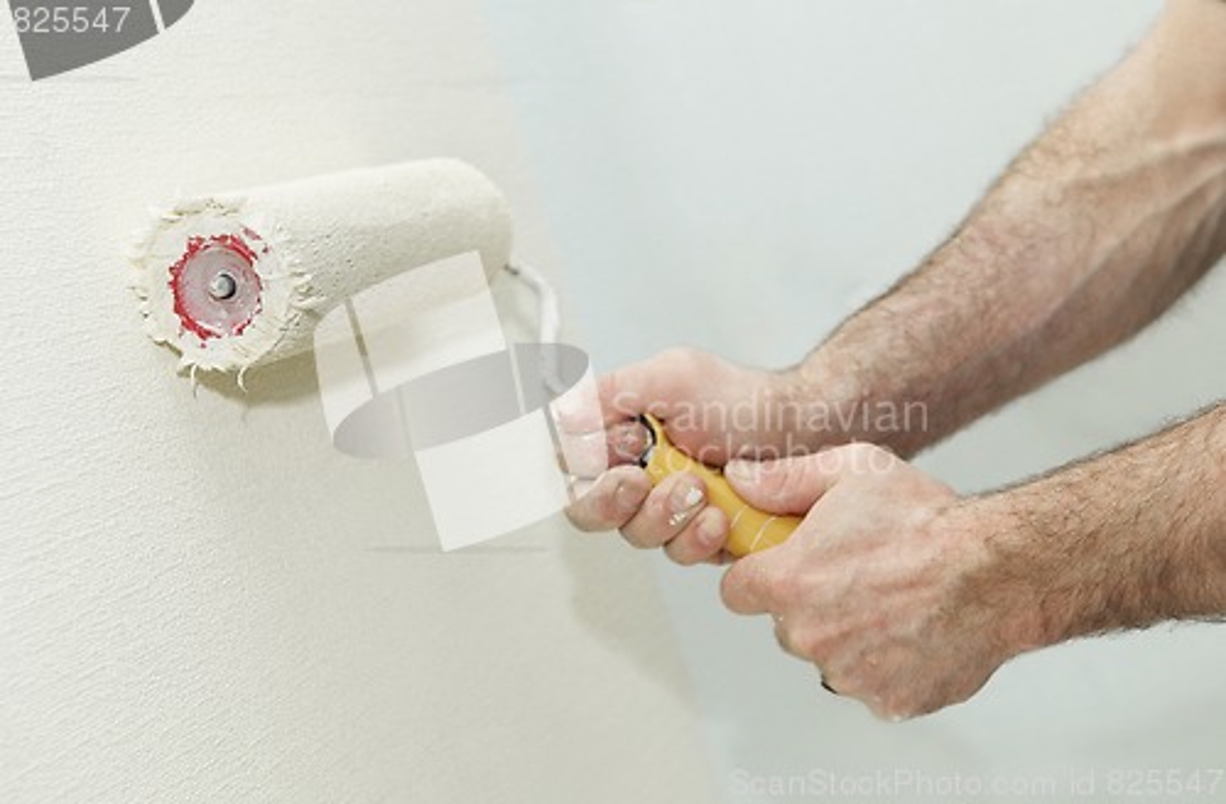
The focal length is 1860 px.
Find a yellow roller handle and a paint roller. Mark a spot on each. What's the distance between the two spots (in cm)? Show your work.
Yellow roller handle: pixel (719, 496), depth ~ 85.0 cm
Paint roller: pixel (332, 258), depth ~ 74.8 cm
Gap across the image ~ 19.0 cm
Depth gap = 85.0 - 74.8 = 10.2 cm
Total distance = sqrt(gap across the image**2 + depth gap**2) = sqrt(19.0**2 + 10.2**2) = 21.6 cm
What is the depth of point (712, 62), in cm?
102.4
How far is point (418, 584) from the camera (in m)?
0.873
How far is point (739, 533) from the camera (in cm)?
85.4
